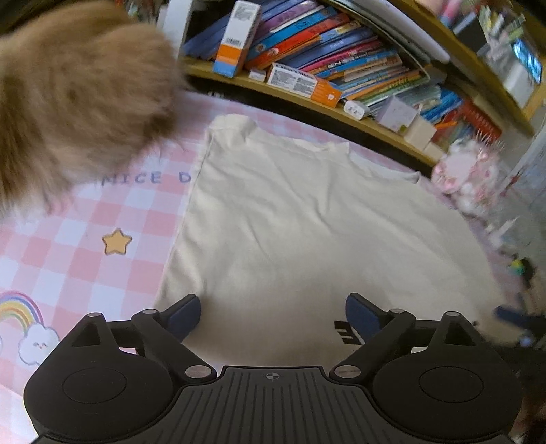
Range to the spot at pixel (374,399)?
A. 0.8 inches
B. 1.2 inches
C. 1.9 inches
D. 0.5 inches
C
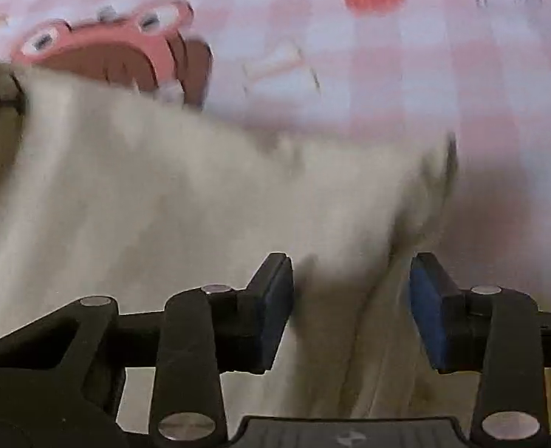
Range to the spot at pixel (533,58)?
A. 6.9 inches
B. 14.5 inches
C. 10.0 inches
C
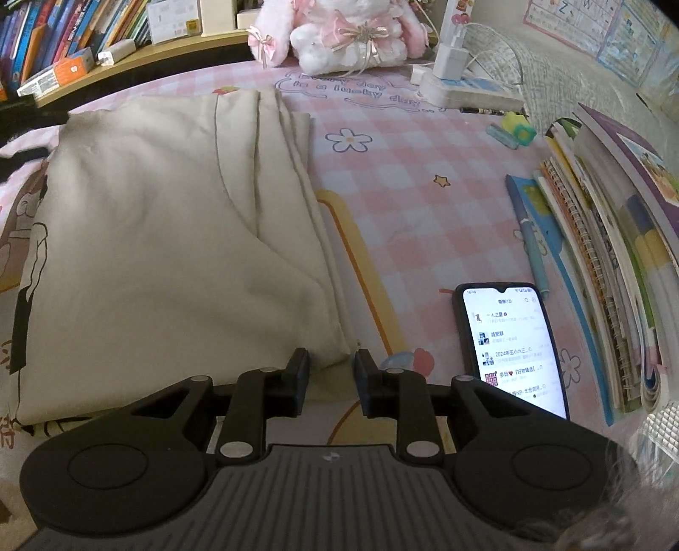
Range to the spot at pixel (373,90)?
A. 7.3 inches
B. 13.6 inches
B
